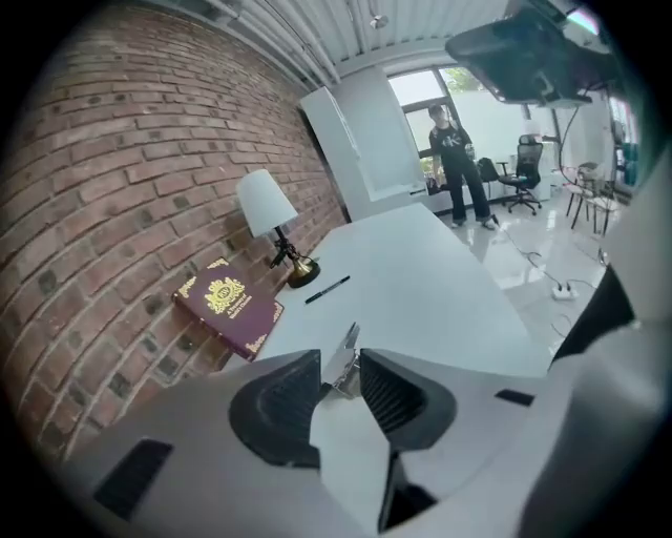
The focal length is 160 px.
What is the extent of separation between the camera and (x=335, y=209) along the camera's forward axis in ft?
4.467

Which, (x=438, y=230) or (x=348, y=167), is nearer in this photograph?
(x=438, y=230)

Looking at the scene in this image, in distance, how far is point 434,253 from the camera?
376 millimetres

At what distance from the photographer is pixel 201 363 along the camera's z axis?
0.895 ft

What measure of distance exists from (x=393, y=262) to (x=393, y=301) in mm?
154

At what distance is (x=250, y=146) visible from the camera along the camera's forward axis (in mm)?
543

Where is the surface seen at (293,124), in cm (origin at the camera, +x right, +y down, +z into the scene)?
(-33.4, -111.4, 94.1)

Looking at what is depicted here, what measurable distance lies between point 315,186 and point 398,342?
1.145 metres

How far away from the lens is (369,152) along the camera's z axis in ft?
6.468

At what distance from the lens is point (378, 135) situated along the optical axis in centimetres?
181.9

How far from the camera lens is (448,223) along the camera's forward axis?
7.143ft

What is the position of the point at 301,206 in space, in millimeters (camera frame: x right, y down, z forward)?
(-200, -357, 853)

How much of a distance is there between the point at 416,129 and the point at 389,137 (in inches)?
26.13

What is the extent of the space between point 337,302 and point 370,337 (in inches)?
5.57

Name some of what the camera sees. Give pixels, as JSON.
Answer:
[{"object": "person", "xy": [454, 162]}]

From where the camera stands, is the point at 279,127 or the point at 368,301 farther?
the point at 279,127

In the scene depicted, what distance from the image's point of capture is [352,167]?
1.246 meters

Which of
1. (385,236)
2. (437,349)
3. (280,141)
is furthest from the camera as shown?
(280,141)
